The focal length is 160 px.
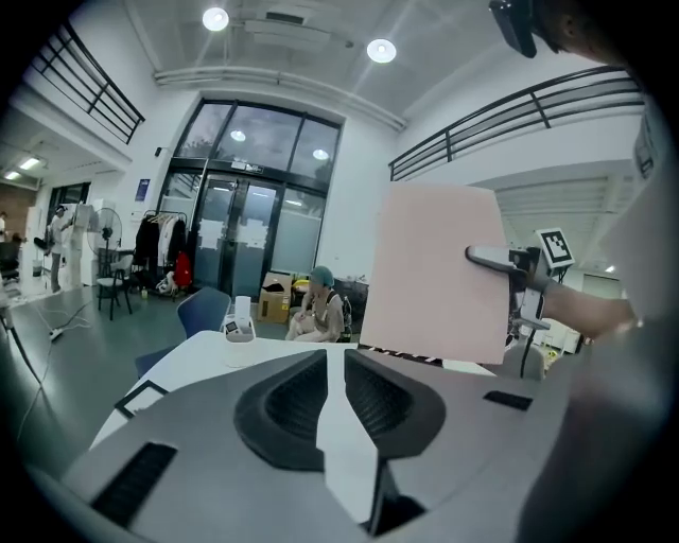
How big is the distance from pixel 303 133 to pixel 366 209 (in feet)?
7.591

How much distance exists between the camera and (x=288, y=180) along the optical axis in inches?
115.91

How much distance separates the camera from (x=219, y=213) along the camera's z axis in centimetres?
263.7

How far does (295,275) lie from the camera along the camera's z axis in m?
3.296

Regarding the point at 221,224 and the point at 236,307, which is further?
the point at 221,224

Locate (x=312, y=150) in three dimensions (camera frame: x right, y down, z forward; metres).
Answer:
(-0.482, -2.724, 3.074)

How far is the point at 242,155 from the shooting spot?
2623 millimetres

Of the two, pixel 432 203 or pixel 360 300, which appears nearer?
pixel 432 203

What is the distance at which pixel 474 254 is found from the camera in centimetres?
22.1

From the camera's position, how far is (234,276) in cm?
289.9

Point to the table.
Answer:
(281, 358)

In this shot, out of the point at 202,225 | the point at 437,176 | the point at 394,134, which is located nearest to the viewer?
the point at 437,176

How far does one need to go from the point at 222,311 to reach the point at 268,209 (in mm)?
2721

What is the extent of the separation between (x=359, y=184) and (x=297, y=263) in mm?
2179

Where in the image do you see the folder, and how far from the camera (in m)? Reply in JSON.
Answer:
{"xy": [441, 272], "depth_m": 0.242}

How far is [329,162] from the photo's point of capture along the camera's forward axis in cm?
323.5

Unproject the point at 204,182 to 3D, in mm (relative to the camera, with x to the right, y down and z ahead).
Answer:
(-2579, -1762, 2424)

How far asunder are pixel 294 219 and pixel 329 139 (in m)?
2.174

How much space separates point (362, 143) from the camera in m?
3.119
